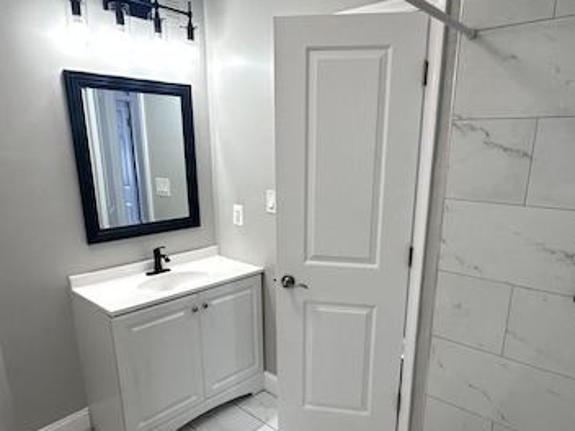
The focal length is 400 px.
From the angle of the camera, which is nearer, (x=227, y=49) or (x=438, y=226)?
(x=438, y=226)

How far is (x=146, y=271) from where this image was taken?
2245mm

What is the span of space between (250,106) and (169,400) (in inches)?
62.6

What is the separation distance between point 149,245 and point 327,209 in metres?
1.12

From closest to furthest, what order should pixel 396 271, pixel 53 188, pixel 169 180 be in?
pixel 396 271, pixel 53 188, pixel 169 180

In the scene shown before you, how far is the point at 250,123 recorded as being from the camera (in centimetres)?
226

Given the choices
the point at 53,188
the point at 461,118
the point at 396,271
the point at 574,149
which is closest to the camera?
the point at 574,149

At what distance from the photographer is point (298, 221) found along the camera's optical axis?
176cm

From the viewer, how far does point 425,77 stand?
5.05ft

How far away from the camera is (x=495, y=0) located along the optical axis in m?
1.31

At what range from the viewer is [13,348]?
1.85 metres

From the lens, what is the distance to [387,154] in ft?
5.26

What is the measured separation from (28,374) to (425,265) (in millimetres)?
1915

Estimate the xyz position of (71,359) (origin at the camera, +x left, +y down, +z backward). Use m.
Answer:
(1.10, 0.75, -2.03)

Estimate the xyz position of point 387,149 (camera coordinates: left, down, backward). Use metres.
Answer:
(-0.41, -0.25, -1.60)

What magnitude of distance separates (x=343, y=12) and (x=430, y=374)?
160cm

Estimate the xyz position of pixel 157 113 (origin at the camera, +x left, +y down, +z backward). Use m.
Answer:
(0.68, -0.52, -2.26)

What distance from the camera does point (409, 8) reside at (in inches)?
68.0

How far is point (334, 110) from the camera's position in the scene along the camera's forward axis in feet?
5.42

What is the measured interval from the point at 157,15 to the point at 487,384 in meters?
2.27

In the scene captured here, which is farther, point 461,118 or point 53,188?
point 53,188

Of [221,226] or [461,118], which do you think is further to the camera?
[221,226]

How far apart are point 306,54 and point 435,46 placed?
49 cm
